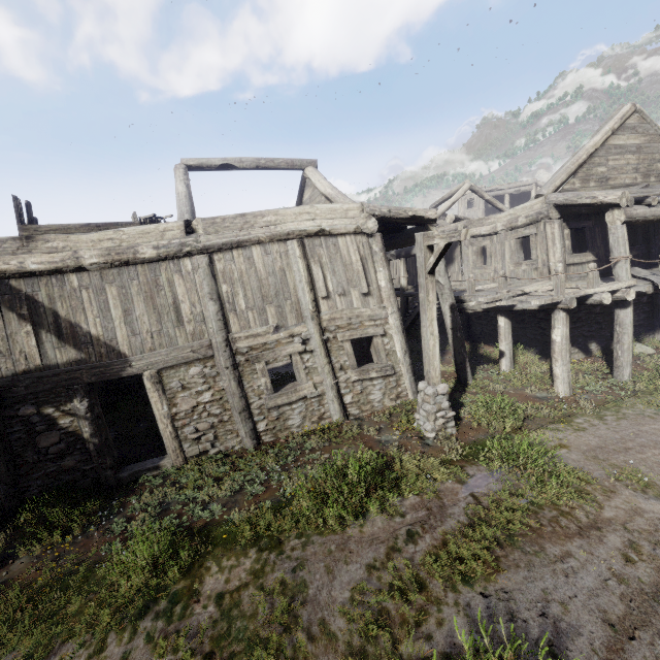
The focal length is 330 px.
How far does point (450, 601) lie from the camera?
13.3 feet

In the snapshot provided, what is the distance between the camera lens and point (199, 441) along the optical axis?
8.20m

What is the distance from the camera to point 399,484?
20.7ft

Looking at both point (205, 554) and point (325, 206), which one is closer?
point (205, 554)

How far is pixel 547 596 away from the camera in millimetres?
3973

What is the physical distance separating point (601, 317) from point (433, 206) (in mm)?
16420

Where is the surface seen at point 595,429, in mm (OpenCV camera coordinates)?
(5875, 2202, 7301)

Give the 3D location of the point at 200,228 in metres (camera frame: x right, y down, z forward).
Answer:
(-3.21, -2.52, 8.18)

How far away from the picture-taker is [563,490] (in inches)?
221

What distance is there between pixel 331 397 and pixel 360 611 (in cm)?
530

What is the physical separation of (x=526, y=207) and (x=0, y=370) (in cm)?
1628

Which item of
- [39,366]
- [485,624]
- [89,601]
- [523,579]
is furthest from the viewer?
[39,366]

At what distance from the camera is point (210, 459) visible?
8.09 m

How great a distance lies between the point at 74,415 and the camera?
288 inches

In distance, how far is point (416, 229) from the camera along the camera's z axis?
10.5m

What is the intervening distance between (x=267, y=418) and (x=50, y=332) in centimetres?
520

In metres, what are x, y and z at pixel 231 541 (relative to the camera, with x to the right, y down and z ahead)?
(-1.62, 3.48, 5.42)

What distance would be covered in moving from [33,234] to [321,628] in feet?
29.0

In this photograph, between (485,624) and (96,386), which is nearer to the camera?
(485,624)

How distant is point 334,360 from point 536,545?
5.79 m

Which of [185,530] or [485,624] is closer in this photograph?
[485,624]

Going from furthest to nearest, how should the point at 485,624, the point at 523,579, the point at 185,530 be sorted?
the point at 185,530, the point at 523,579, the point at 485,624

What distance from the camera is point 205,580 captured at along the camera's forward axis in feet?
15.5
